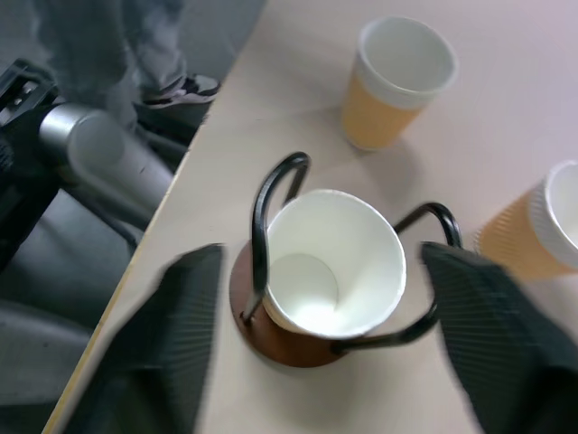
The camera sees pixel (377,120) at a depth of 27.6 centimeters.
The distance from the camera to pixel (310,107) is 33.2 centimeters.
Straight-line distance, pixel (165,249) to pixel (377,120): 18.7 centimeters.
